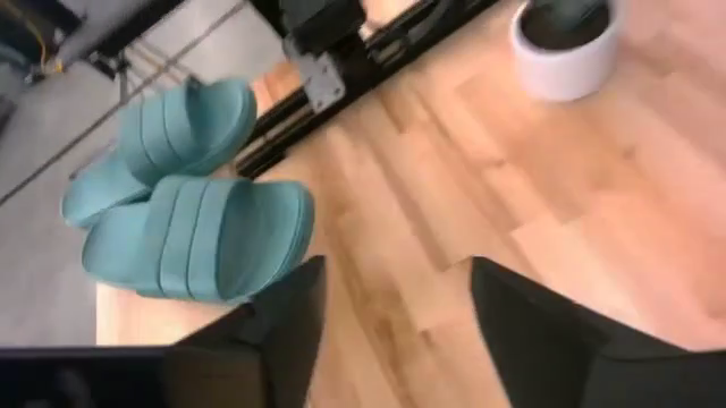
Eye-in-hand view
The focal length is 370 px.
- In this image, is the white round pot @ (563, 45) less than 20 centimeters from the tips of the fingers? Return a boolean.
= false
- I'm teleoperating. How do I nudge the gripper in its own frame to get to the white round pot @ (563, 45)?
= 18.1 centimeters to the right, 8.3 centimeters up, 29.2 centimeters forward
